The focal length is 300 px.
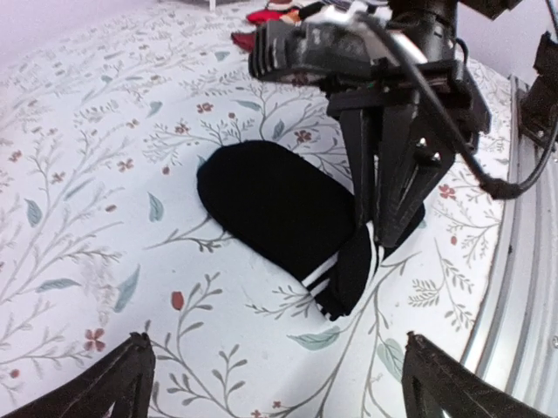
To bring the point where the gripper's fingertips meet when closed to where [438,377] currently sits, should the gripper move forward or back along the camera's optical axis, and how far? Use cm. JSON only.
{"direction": "back", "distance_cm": 2.6}

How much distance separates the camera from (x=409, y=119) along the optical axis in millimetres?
137

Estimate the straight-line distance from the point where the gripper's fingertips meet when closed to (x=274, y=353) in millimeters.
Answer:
52

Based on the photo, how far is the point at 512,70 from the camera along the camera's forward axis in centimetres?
47.2

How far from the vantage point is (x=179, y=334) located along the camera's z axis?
14.0 cm

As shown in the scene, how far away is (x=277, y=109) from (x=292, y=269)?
162 millimetres

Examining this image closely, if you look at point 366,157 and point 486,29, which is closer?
point 366,157

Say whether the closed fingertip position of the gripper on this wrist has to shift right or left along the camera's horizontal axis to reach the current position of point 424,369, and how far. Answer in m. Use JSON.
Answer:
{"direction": "right", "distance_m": 0.046}

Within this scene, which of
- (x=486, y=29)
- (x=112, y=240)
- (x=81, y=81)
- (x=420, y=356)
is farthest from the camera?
(x=486, y=29)

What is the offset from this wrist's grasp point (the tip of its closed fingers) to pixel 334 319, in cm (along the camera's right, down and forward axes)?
(3.0, 0.9, 5.4)

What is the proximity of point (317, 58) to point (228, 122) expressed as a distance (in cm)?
15.4

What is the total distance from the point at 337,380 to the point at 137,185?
180mm

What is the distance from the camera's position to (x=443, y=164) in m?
0.164

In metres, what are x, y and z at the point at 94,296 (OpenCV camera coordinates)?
(-0.106, 0.054, 0.146)

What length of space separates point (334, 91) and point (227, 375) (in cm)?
15.4

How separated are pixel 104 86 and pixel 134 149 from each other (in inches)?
5.35

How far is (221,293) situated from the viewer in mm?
158

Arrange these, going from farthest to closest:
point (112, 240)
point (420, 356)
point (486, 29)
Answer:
point (486, 29), point (112, 240), point (420, 356)

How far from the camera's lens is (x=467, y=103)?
0.422ft

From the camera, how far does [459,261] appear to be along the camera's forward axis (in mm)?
180

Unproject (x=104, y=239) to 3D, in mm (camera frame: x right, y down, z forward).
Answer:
(-111, 23, 169)

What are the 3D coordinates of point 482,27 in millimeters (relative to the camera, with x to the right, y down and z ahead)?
(447, -385, 456)

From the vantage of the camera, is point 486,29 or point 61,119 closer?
point 61,119

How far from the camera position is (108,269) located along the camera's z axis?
0.158m

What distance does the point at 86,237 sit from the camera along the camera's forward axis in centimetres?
16.9
